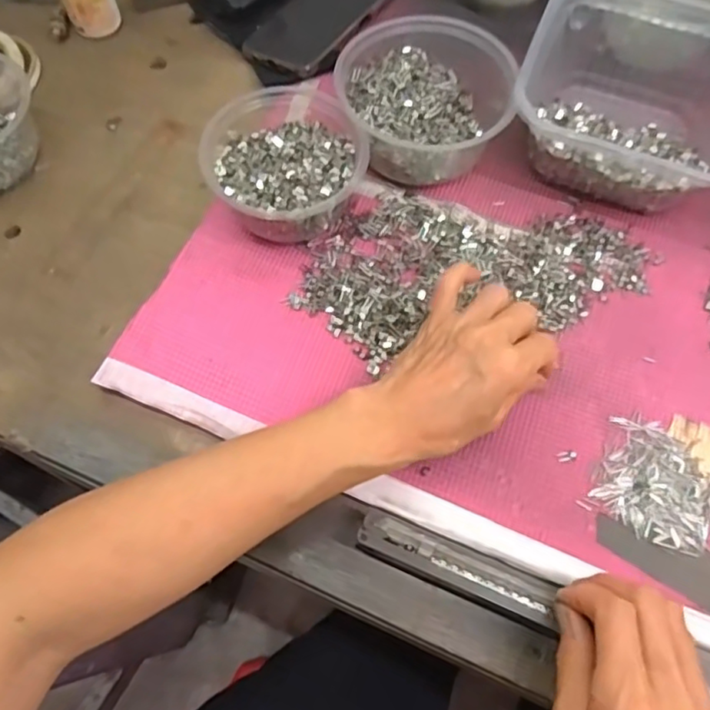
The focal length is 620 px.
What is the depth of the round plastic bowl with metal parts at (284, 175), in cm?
46.1
